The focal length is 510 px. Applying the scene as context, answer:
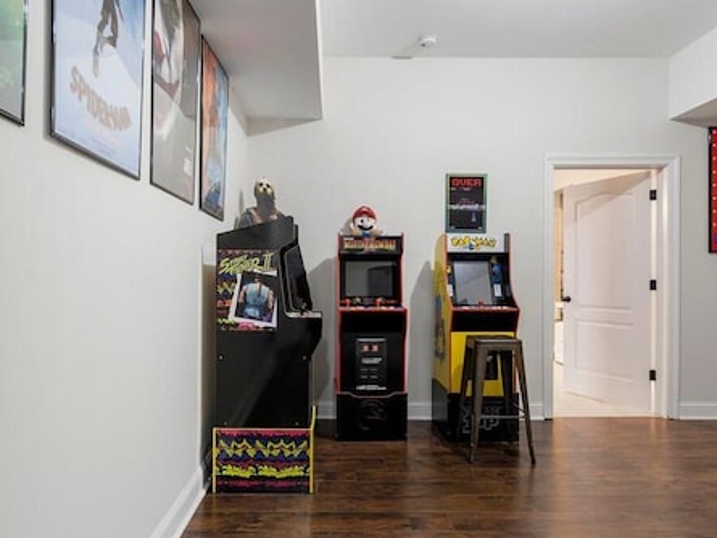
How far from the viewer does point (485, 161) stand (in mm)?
4141

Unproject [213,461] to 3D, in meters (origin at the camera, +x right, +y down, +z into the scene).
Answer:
(-0.74, 0.98, 2.58)

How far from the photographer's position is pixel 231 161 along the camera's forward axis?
3.41 metres

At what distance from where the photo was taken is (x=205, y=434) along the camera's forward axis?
264cm

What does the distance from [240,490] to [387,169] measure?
2.60 meters

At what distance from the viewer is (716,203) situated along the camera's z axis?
4.20m

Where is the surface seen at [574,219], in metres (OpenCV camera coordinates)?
(2.12, -0.49, 5.11)

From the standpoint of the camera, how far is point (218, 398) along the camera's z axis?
2.61 m

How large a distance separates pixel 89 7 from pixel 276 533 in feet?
6.77

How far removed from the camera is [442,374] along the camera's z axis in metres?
3.82

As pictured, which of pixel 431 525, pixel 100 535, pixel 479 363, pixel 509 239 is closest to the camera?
pixel 100 535

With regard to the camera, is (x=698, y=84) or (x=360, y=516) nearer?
(x=360, y=516)

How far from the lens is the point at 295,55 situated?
283 cm

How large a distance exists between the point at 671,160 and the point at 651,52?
0.86 meters

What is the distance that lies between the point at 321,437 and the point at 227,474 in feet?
3.56

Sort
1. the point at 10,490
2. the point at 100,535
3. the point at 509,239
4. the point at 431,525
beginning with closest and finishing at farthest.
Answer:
the point at 10,490
the point at 100,535
the point at 431,525
the point at 509,239

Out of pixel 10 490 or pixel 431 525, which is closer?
pixel 10 490

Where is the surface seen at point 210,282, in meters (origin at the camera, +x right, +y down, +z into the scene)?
(-0.82, 0.08, 2.78)

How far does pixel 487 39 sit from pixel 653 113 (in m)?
1.54

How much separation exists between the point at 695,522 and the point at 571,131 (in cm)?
289

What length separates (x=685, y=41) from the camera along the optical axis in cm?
392

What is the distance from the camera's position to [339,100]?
13.4 feet
